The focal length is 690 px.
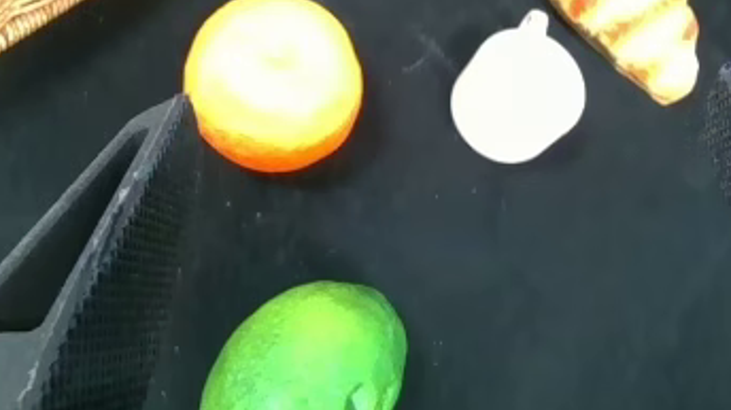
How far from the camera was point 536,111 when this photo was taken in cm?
30.1

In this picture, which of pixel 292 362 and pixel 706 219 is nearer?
pixel 292 362

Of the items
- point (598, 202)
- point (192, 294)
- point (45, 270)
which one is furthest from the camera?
point (598, 202)

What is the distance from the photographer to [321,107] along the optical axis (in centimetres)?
26.9

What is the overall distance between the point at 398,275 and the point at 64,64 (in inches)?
6.78

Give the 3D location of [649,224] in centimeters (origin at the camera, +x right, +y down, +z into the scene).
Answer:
(14.2, 0.9, 33.9)

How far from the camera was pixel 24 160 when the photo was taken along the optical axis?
286mm

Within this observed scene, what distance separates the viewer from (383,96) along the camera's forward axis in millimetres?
327

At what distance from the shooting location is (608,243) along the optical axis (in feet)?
1.083

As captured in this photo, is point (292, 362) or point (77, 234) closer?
point (77, 234)

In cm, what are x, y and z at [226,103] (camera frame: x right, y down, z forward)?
(-5.3, -3.9, 26.4)

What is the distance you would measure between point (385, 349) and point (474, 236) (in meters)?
0.089

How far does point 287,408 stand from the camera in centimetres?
22.6

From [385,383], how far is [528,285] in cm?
9.9

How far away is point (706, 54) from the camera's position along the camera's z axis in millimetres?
382

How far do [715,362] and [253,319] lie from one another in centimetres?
22.0

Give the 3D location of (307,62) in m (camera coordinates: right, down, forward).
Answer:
(-0.023, -0.056, 0.267)

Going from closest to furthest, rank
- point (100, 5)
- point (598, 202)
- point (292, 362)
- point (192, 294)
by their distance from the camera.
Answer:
point (292, 362)
point (192, 294)
point (100, 5)
point (598, 202)

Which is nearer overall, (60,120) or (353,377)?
(353,377)

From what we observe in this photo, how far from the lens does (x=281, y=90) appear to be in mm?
262

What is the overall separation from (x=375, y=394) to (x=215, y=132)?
11.6 cm

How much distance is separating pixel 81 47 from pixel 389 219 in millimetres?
157

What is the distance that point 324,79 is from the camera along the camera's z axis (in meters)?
0.269
